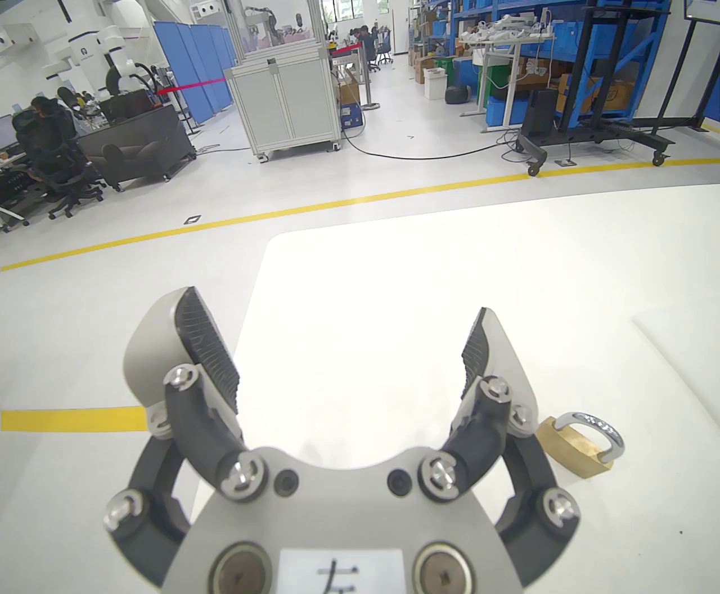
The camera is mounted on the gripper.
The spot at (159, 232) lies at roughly 2.16 m from the camera.
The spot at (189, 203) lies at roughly 2.48 m from the camera.
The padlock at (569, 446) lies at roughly 0.17 m from the camera.
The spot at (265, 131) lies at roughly 2.81 m from the camera.
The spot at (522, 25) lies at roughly 2.19 m from the camera.
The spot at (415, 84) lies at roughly 4.87 m from the camera.
